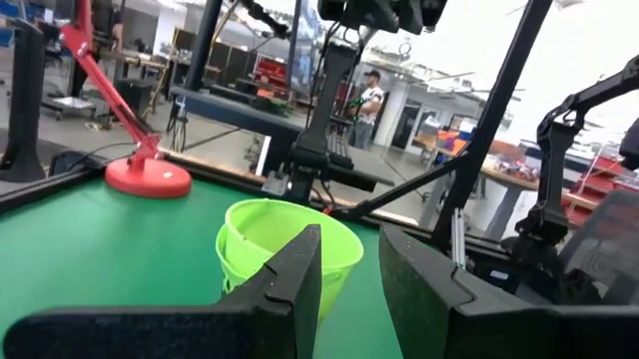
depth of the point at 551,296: 0.822 meters
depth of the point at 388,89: 4.507 meters
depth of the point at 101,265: 0.360 meters
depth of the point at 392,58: 4.404 meters
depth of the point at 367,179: 1.130 meters
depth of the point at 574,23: 3.016 meters
